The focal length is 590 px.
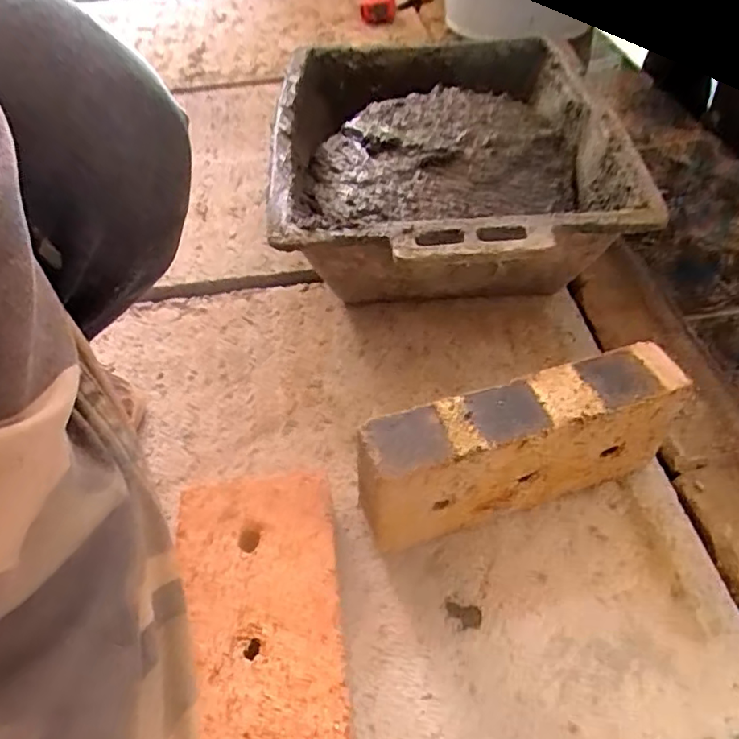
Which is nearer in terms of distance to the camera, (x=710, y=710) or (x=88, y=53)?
(x=88, y=53)

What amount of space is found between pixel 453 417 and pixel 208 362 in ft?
0.963

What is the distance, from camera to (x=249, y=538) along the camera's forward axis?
410mm

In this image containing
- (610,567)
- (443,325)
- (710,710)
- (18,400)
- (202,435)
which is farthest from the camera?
(443,325)

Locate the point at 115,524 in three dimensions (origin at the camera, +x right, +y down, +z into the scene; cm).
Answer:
(-9.0, 5.5, 20.9)

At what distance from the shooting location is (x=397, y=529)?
421 millimetres

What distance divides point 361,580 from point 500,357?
260mm

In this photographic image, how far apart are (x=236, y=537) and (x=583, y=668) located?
251 millimetres

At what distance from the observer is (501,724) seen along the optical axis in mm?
378

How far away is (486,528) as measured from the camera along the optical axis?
1.510 ft

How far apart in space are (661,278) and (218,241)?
0.502 metres

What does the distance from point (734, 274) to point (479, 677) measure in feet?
1.588

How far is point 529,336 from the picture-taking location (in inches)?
23.50

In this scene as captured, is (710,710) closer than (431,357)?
Yes

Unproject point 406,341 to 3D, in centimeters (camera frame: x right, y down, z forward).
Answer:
(3.8, -2.8, 60.4)

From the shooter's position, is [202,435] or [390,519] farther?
[202,435]

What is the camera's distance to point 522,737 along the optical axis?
0.373m

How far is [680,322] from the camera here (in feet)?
1.913

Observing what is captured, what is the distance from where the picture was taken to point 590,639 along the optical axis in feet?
1.342

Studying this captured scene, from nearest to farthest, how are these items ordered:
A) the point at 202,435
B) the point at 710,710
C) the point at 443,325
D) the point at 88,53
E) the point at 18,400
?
1. the point at 18,400
2. the point at 88,53
3. the point at 710,710
4. the point at 202,435
5. the point at 443,325

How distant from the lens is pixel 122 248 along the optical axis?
9.87 inches

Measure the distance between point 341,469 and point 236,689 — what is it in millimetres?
196

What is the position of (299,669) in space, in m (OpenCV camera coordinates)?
(-0.042, 0.181, 0.356)
